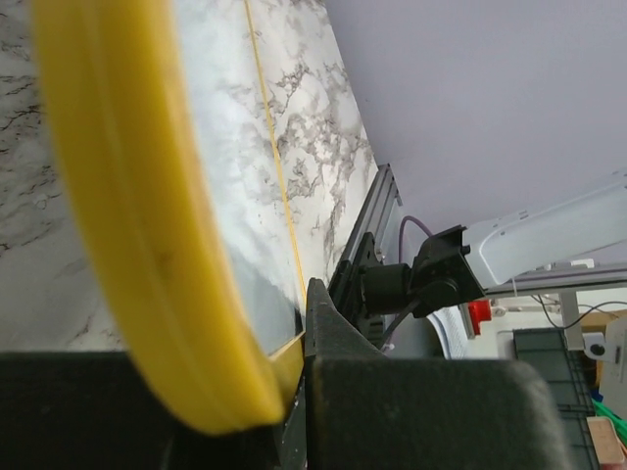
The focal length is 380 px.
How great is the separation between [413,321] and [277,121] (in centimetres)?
47.0

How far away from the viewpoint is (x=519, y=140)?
0.633 m

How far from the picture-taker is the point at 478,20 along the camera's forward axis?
550 mm

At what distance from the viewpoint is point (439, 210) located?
29.46 inches

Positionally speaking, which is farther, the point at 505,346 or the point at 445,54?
the point at 505,346

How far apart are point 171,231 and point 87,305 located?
168 mm

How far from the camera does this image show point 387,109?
2.157ft

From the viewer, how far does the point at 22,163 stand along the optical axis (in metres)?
0.167

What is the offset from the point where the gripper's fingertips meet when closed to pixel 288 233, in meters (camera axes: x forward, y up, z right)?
(0.211, 0.024, -0.019)

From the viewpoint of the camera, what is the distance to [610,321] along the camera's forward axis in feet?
2.360

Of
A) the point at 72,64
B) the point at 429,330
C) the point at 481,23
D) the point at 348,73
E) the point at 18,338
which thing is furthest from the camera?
the point at 429,330

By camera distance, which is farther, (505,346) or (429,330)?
(505,346)

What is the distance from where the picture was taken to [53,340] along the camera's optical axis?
16.7 cm

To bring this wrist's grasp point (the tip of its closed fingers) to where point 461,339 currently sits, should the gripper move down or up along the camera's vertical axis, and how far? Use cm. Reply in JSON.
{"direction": "down", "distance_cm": 22.0}

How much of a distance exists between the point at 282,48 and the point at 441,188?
0.425 meters

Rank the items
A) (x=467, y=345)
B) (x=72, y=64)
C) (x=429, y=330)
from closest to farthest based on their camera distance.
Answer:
(x=72, y=64) < (x=429, y=330) < (x=467, y=345)

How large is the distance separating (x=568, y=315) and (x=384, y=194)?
449mm

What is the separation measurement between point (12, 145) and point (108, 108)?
0.164 meters

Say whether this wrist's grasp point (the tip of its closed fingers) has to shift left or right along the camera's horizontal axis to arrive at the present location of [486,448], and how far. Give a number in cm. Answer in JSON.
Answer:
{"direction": "right", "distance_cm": 2.0}

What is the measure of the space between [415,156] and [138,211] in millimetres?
698

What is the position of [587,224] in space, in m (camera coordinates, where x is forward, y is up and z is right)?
(0.358, 0.014, 0.256)

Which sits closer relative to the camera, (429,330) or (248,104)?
(248,104)

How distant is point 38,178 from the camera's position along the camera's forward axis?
0.563ft

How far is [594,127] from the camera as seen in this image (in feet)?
1.944

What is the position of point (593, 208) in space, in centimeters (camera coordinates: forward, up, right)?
(35.0, 2.9, 25.6)

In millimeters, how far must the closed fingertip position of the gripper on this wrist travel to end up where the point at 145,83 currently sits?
112

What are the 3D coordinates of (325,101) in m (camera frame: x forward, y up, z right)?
(0.507, 0.183, 0.013)
